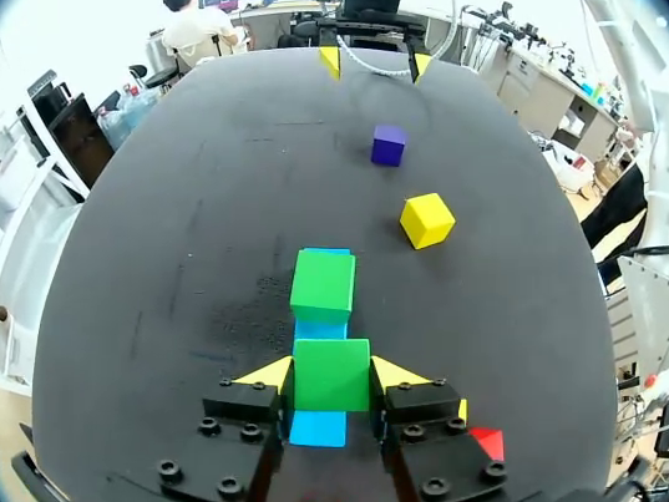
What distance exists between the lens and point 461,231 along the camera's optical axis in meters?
0.223

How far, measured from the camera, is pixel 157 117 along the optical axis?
0.329m

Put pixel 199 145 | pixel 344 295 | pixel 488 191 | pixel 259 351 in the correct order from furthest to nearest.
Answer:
pixel 199 145, pixel 488 191, pixel 259 351, pixel 344 295

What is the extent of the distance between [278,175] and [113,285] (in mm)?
197

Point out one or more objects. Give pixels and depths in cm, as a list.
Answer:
- small green cube (332, 365): 9.9 cm

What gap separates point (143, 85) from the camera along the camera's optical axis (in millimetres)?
1298

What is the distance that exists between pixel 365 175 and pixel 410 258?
0.321 feet

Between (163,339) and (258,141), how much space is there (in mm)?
230

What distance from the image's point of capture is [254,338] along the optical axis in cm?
17.0

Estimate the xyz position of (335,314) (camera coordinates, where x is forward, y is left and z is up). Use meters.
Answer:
(0.129, -0.001, -0.032)

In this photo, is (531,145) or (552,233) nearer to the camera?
(552,233)

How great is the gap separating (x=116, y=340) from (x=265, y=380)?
0.178 meters

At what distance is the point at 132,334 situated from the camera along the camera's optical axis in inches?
6.34

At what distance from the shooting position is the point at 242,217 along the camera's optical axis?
221mm

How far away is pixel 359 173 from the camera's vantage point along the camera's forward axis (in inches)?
9.94

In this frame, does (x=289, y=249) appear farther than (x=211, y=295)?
Yes

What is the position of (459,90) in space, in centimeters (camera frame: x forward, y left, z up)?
(38.8, -23.5, 30.6)

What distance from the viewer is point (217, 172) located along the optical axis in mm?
251
